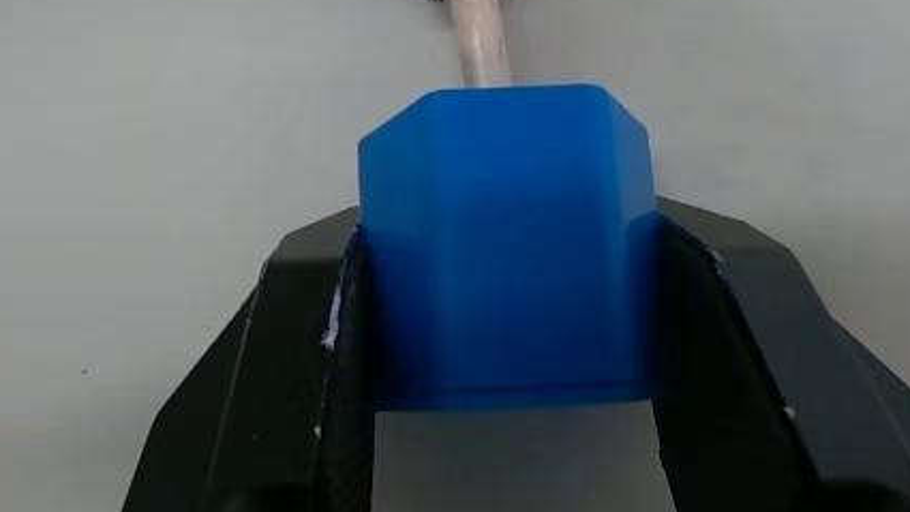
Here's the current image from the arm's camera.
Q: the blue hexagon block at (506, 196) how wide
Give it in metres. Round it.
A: Approximately 0.03 metres.
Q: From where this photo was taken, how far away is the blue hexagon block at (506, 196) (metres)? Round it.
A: Approximately 0.08 metres.
